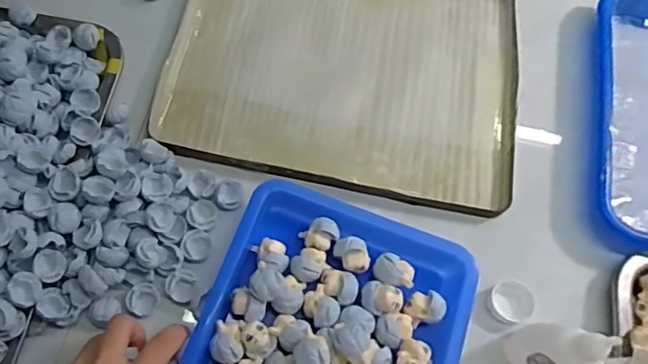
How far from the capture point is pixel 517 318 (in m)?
0.43

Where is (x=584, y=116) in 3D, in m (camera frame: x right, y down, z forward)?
(0.213, -0.056, 0.511)

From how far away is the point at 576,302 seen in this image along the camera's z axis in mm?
445

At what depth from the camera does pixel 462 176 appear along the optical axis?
47.3cm

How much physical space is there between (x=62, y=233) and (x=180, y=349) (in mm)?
121

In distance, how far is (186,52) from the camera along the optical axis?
0.48 m

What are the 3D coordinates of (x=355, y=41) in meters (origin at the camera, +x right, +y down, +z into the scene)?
(0.026, -0.130, 0.516)

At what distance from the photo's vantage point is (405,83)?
1.652 feet

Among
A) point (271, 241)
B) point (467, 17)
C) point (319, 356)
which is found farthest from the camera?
point (467, 17)

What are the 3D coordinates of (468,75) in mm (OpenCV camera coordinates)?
(122, -94, 512)

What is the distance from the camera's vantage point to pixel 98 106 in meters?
0.43

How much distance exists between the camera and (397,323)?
0.40 metres

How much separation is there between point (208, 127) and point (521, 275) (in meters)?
0.27

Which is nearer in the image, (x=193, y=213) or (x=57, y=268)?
(x=57, y=268)

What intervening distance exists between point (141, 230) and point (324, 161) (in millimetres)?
160

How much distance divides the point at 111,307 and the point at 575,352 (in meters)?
0.30

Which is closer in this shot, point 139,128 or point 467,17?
point 139,128

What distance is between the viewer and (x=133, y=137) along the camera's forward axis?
438 mm

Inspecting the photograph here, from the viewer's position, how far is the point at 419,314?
0.41m

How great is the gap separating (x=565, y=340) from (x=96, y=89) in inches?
15.15

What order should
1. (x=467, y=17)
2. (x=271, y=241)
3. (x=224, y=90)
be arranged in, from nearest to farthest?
(x=271, y=241), (x=224, y=90), (x=467, y=17)

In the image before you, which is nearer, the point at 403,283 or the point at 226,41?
the point at 403,283

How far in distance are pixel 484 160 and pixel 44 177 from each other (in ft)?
1.15
